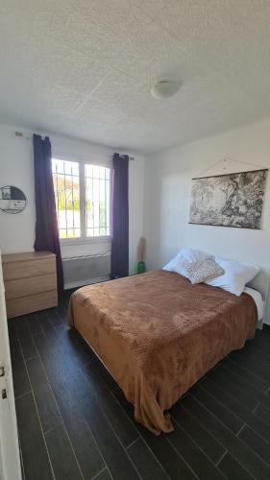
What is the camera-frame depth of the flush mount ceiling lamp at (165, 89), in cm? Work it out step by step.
Edge pixels: (151, 88), (179, 88)
True span across the line of sight: about 24.4 cm
Span in the image = 179 - 151 = 28 px
Focal length: about 190 px
Depth = focal length * true span / span in the image = 190 * 24.4 / 28 = 165.6 cm
